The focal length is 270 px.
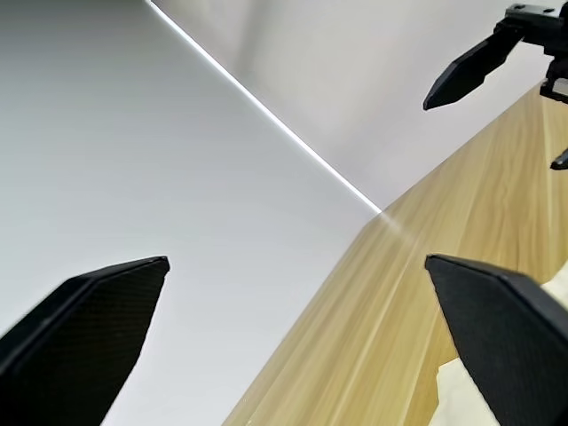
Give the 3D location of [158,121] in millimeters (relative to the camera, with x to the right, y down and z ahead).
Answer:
(-440, -366, 913)

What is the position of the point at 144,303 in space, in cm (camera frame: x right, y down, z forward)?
(-4.4, 2.3, 8.3)

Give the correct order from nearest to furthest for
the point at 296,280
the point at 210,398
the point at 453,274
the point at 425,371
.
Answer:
the point at 453,274, the point at 425,371, the point at 210,398, the point at 296,280

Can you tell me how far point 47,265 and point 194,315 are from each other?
34.3 centimetres

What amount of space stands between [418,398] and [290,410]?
269 mm

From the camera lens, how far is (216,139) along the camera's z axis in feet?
3.256

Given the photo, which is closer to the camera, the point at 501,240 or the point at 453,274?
the point at 453,274

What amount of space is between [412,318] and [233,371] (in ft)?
1.532

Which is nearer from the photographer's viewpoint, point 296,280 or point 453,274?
point 453,274

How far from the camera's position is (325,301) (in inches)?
31.20

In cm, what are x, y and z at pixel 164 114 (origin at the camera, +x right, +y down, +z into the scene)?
(-43.0, -40.0, 93.7)

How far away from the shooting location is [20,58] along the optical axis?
0.811 metres

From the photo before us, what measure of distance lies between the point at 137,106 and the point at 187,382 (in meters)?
0.860

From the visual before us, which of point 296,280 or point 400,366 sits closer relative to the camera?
point 400,366

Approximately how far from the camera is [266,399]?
587 millimetres

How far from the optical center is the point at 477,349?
0.238ft

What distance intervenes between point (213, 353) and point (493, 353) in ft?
2.274

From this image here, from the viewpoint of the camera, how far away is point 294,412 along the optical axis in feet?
1.506

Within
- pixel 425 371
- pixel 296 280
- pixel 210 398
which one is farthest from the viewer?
pixel 296 280

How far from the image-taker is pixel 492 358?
6.7 cm

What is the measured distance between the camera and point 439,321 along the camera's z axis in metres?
0.349

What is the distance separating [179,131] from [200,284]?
546 mm

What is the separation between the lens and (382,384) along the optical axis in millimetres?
344
